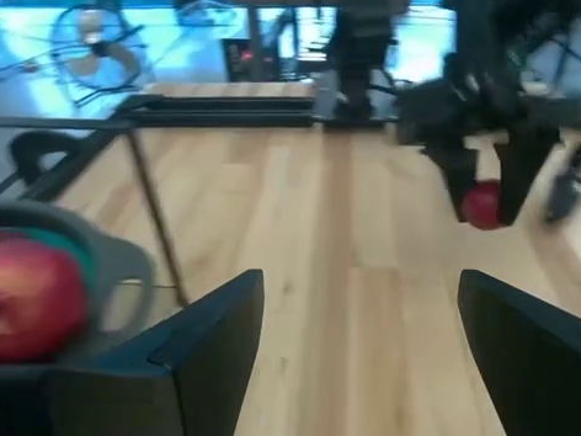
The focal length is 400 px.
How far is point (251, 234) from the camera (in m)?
0.419
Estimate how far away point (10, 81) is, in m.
3.128
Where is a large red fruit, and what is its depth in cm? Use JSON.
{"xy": [11, 296], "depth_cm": 14.7}
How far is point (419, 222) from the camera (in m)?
0.431
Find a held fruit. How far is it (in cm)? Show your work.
Pixel: (483, 205)
Edge pixels: (480, 181), (482, 229)
Apparent span = sqrt((482 - 480)^2 + (229 - 181)^2) = 48 px
Actual span ≈ 4.4 cm
Distance = focal length * actual span / apparent span = 400 * 4.4 / 48 = 36.7 cm
